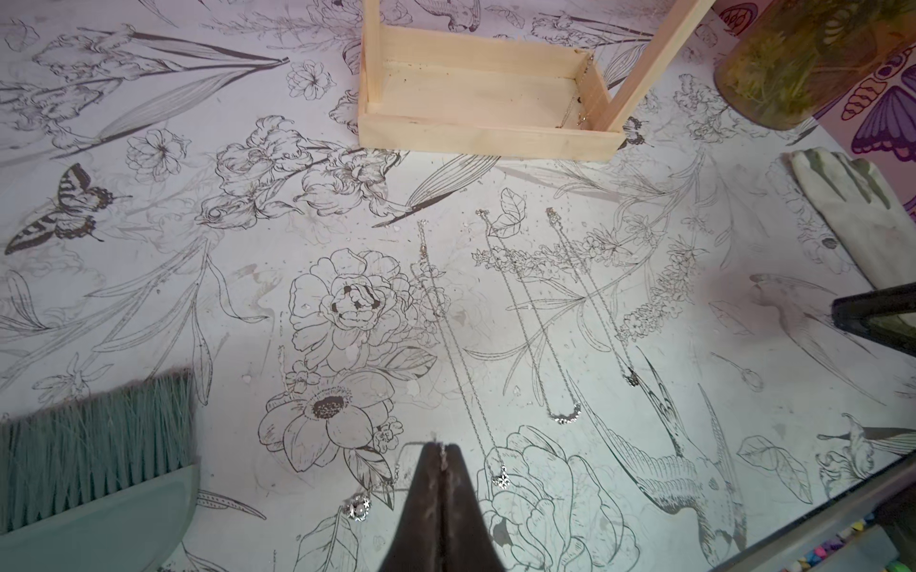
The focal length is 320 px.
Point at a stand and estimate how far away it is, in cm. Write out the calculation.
Location: (489, 133)
Edge pixels: (359, 81), (655, 81)
Apparent size = 655 − 359 = 296 px
True size ≈ 30.5 cm
Distance = focal length × true size ÷ apparent size = 320 × 30.5 ÷ 296 = 33.0 cm
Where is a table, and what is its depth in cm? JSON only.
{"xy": [694, 306], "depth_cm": 33.4}
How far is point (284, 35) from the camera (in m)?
0.409
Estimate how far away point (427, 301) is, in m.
0.293
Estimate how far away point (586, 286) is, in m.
0.324
